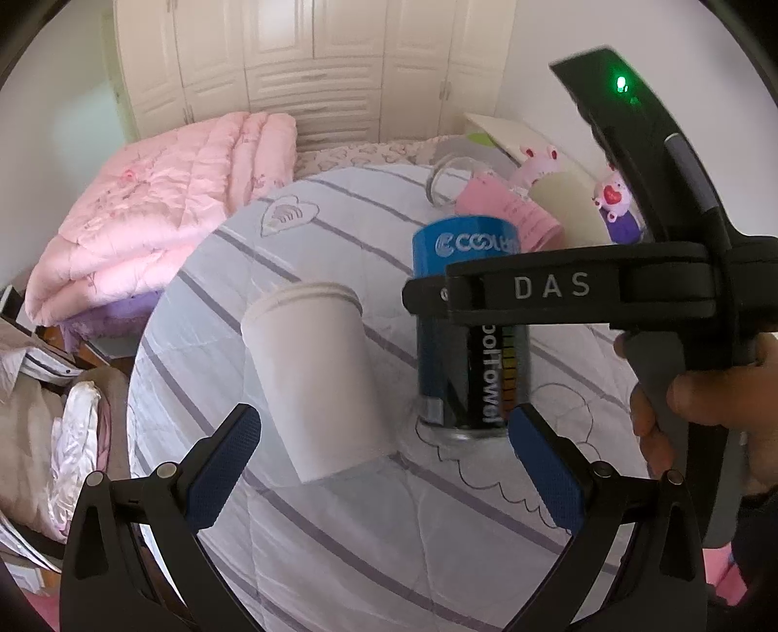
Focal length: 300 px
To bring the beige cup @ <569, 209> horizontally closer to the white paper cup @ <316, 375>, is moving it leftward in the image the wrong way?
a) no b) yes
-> a) no
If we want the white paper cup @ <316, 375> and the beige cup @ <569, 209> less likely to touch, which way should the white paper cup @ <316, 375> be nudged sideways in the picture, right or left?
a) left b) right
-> a) left
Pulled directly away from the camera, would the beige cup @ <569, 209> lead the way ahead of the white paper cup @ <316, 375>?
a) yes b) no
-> a) yes
